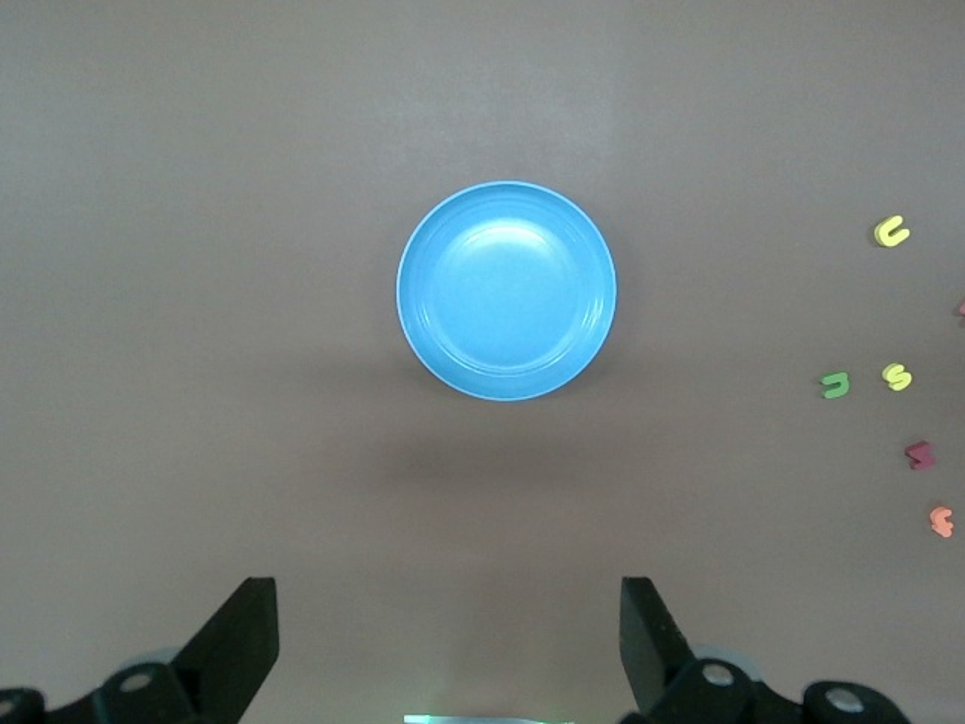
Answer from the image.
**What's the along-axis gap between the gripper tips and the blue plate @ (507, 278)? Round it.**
I'd say 15in.

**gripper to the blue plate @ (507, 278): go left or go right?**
Going by the photo, right.

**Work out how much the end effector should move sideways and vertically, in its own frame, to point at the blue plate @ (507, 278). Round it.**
You'd move 1in to the right and 4in up.

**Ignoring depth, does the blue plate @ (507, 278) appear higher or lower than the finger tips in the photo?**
In the photo, the blue plate @ (507, 278) appears higher than the finger tips.

